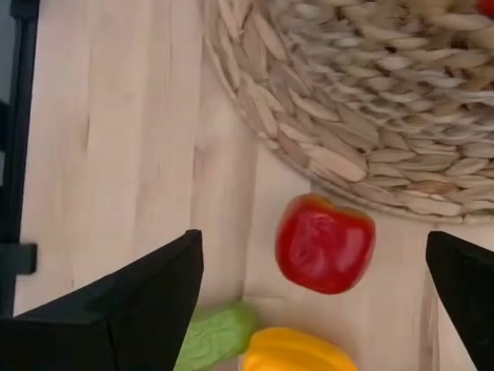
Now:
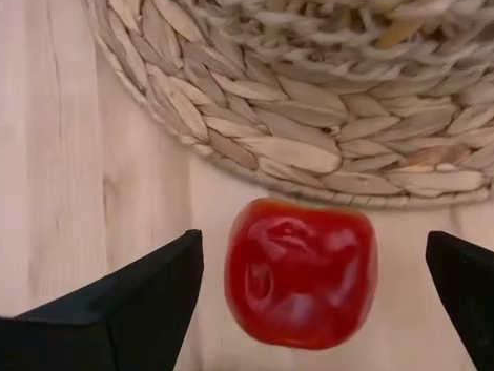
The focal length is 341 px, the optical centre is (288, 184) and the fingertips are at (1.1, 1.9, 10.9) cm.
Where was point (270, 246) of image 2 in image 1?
[310, 229]
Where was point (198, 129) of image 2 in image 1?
[271, 129]
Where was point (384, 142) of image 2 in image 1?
[400, 169]
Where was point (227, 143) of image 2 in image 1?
[290, 144]
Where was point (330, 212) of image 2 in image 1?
[350, 216]
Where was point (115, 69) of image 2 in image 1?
[216, 68]
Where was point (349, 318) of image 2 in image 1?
[347, 280]
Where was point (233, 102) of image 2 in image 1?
[300, 115]
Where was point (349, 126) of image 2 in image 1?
[378, 151]
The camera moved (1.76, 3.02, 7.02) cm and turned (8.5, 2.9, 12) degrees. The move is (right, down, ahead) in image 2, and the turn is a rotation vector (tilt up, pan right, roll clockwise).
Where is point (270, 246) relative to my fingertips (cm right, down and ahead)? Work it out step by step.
Match in image 1: (310, 229)
Lens distortion: small
Without the rotation = (310, 229) rotated by (-8.5, -2.9, -12) degrees = (308, 277)
Disparity in x = 308 - 270 = 38 px
Pixels from centre = 308 - 288 = 20 px
Depth = (focal length * move right - pixels from centre * move ahead) / disparity = (341 * 1.76 - 20 * 7.02) / 38 = (600.16 - 140.4) / 38 = 459.76 / 38 = 12.1 cm
Right of the camera = (x - centre x) * depth / focal length = (270 - 288) * 12.1 / 341 = -0.6 cm
Down from the camera = (y - centre y) * depth / focal length = (246 - 184) * 12.1 / 341 = 2.2 cm
Offset = (right, down, depth) - fingertips = (-0.6, 2.2, 12.1) - (1.1, 1.9, 10.9) = (-1.7, 0.3, 1.2) cm
Would the fingertips close on that exact spot? maybe
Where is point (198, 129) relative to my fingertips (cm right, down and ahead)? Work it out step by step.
Match in image 1: (271, 129)
Lens distortion: small
Without the rotation = (271, 129) rotated by (-8.5, -2.9, -12) degrees = (248, 186)
Disparity in y = 186 - 129 = 57 px
Pixels from centre = 186 - 184 = 2 px
Depth = (focal length * move down - pixels from centre * move ahead) / disparity = (341 * 3.02 - 2 * 7.02) / 57 = (1029.82 - 14.04) / 57 = 1015.78 / 57 = 17.8 cm
Right of the camera = (x - centre x) * depth / focal length = (198 - 288) * 17.8 / 341 = -4.7 cm
Down from the camera = (y - centre y) * depth / focal length = (129 - 184) * 17.8 / 341 = -2.9 cm
Offset = (right, down, depth) - fingertips = (-4.7, -2.9, 17.8) - (1.1, 1.9, 10.9) = (-5.8, -4.8, 6.9) cm
Would the fingertips close on that exact spot? no
